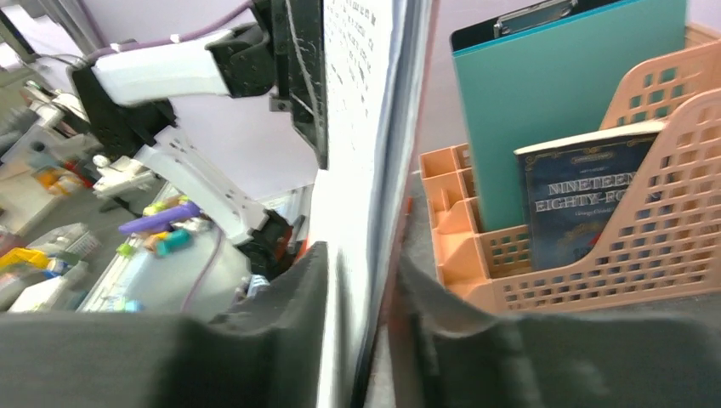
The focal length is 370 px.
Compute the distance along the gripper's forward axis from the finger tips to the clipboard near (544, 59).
12.3 in in the pointing direction.
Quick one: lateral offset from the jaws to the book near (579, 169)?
It's 9.7 in right.
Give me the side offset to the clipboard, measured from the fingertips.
Best guess: 8.4 in right.
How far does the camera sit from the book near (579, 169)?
Estimated at 15.9 in.
